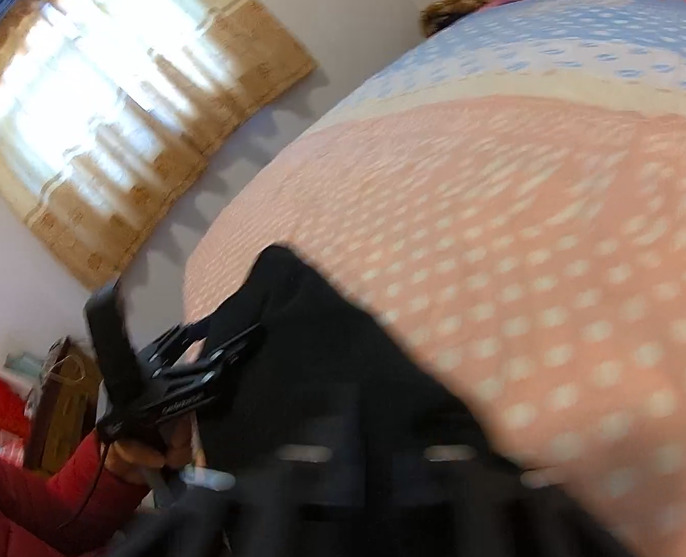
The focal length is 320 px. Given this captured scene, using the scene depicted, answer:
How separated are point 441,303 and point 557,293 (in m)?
0.064

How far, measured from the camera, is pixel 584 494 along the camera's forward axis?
6.4cm

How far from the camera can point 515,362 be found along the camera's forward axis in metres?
0.117

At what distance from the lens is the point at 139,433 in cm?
17.2

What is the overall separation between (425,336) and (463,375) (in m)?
0.033

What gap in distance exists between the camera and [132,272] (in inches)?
53.79

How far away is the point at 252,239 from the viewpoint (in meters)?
0.425

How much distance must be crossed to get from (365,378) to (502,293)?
0.082 m

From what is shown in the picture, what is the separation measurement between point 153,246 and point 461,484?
1.669m

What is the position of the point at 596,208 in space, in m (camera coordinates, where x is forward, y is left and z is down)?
(0.132, -0.140, -0.044)

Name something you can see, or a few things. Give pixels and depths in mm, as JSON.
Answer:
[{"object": "pants", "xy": [327, 366], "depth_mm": 170}]

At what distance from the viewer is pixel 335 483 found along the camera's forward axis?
0.065m

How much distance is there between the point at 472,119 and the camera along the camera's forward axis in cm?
27.4

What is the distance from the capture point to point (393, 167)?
0.997ft

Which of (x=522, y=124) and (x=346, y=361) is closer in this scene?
(x=346, y=361)

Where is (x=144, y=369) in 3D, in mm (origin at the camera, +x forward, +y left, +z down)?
(210, 161, 68)

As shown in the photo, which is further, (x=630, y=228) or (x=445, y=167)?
(x=445, y=167)

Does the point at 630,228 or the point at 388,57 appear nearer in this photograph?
the point at 630,228
